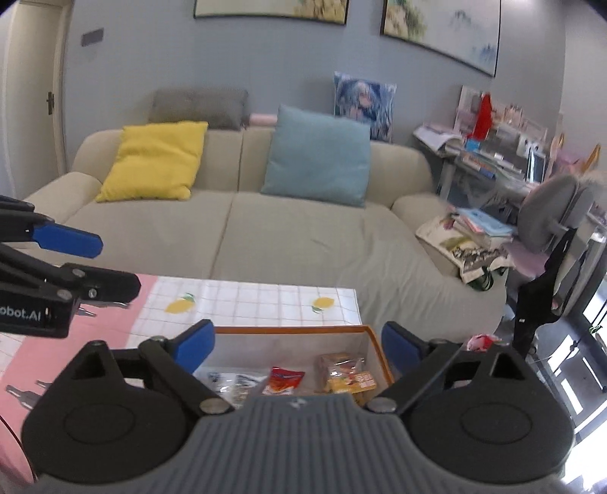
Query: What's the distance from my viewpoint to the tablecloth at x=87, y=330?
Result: 472 mm
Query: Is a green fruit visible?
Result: No
